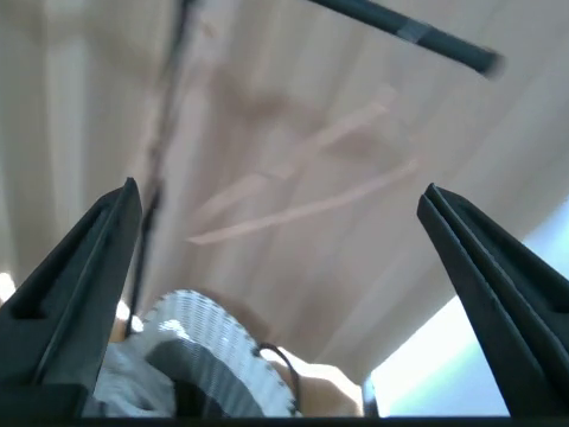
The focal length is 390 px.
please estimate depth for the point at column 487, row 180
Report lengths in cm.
84
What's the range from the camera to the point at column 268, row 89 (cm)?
71
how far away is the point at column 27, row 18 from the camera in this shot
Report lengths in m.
0.62
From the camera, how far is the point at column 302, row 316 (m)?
1.14
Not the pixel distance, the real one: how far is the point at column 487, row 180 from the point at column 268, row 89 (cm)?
50
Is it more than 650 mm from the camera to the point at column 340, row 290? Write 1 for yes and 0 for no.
1
